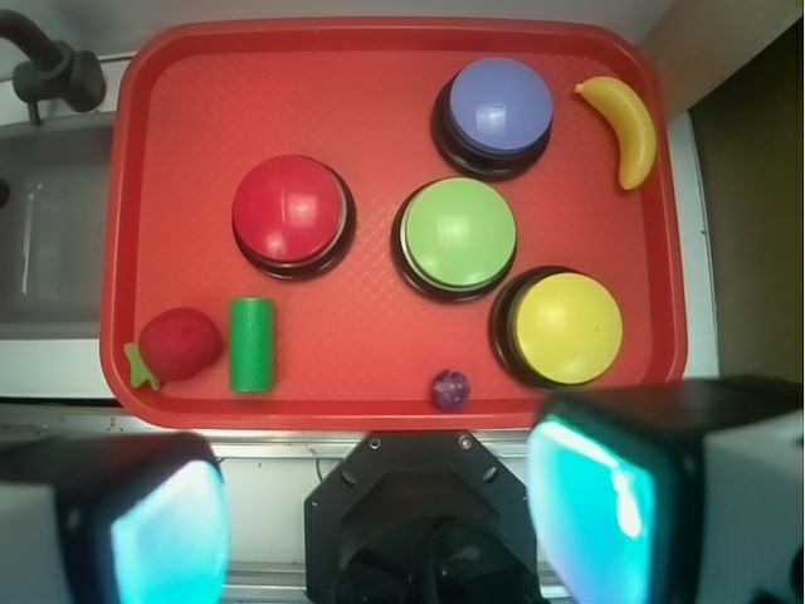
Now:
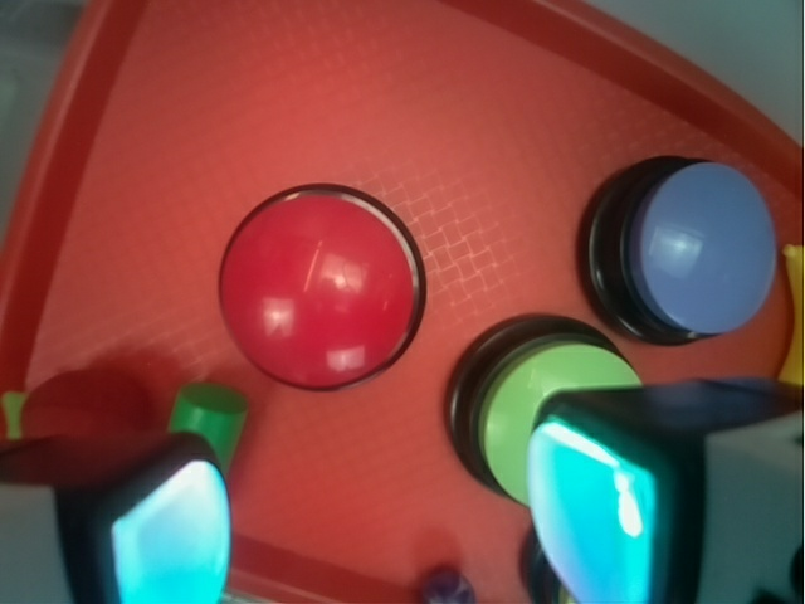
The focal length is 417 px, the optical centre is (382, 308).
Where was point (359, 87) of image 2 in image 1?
[276, 109]
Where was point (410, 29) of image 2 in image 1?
[293, 70]
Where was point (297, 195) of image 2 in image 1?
[260, 165]
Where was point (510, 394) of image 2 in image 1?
[414, 221]
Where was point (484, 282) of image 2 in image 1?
[387, 182]
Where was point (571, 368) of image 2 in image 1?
[443, 193]
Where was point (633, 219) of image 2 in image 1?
[449, 108]
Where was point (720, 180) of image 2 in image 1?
[488, 65]
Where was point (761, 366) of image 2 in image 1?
[602, 167]
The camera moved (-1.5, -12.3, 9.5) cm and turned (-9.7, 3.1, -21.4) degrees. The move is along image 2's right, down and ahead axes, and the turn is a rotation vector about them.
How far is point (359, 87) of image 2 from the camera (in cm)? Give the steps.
In image 1: (276, 109)
Lens distortion: small
Corrected for the turn = (276, 109) rotated by (9.7, -3.1, 21.4) degrees = (343, -22)
Parallax in y = -22 - 87 = -109 px
Pixels from centre = -22 - 308 = -330 px
Depth = (focal length × move down - pixels from centre × move ahead) / parallax = (417 × (-12.3) - (-330) × 9.5) / (-109) = (-5129.1 - (-3135)) / (-109) = -1994.1 / (-109) = 18.3 cm
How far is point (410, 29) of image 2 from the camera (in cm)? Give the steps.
In image 1: (293, 70)
Lens distortion: too large to triangulate
Depth by eye ≈ 17.4 cm
